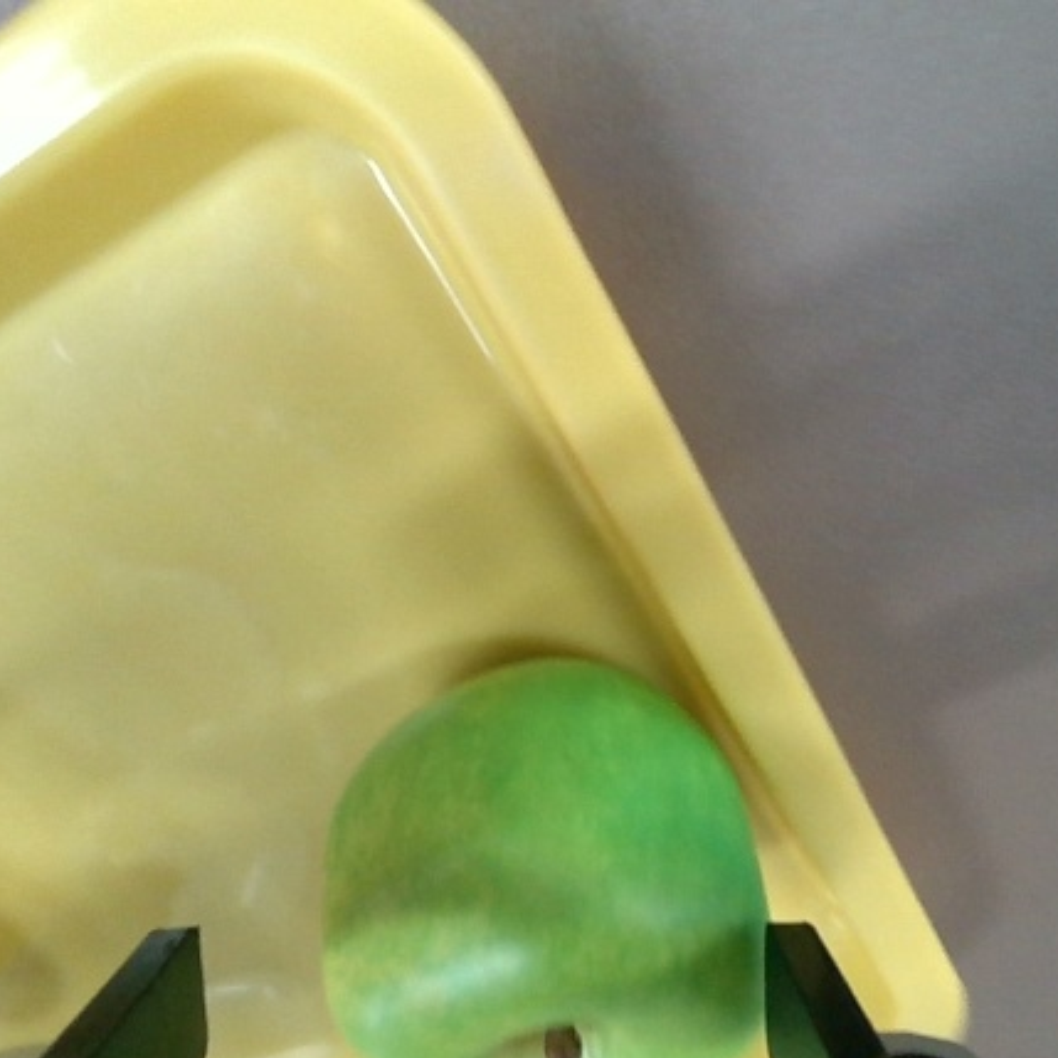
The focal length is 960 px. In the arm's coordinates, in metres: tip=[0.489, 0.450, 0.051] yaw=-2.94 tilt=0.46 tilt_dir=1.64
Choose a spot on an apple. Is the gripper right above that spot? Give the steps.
Apple: at (543, 926)
Spot straight below the gripper: (485, 943)
Offset right in the picture ~ 0.010 m
Offset up in the picture ~ 0.020 m
Picture right, in the arm's axes = (cos(yaw), sin(yaw)) = (cos(-2.94), sin(-2.94)) = (-0.980, -0.200)
Picture up, in the arm's axes = (-sin(yaw), cos(yaw)) = (0.200, -0.980)
Move = offset right * picture right + offset up * picture up = 0.010 * (-0.980, -0.200) + 0.020 * (0.200, -0.980) = (-0.006, -0.022) m
New position = tip + move = (0.489, 0.450) + (-0.006, -0.022) = (0.483, 0.428) m
Distance to move = sqrt((-0.006)**2 + (-0.022)**2) = 0.023 m
Lined up (within 0.02 m)? 0.023 >= 0.02, so no
